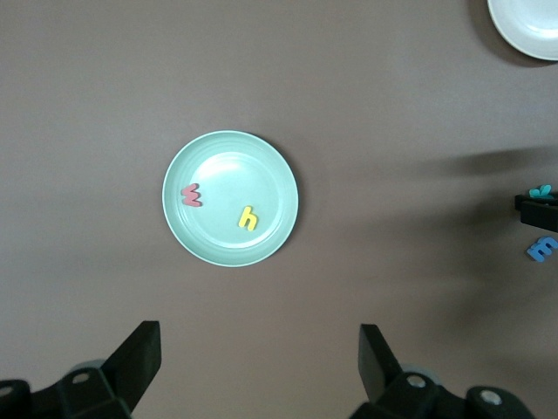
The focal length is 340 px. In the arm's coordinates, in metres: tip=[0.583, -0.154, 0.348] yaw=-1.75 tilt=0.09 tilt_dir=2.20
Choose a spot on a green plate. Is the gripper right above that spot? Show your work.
Green plate: pixel (277, 229)
Where the gripper would land: (289, 220)
Gap right in the image ≈ -0.018 m
Gap up in the image ≈ -0.014 m
Image right, in the arm's axes = (cos(yaw), sin(yaw)) = (cos(-1.75), sin(-1.75)) = (-0.178, -0.984)
Image up, in the arm's axes = (-sin(yaw), cos(yaw)) = (0.984, -0.178)
Move = gap right * image right + gap up * image up = -0.018 * (-0.178, -0.984) + (-0.014) * (0.984, -0.178) = (-0.011, 0.020) m
New position = tip + move = (0.583, -0.154) + (-0.011, 0.020) = (0.572, -0.134) m
Length of the move = sqrt((-0.011)^2 + 0.020^2) = 0.023 m
Lined up (within 0.02 m)? 0.023 >= 0.02, so no
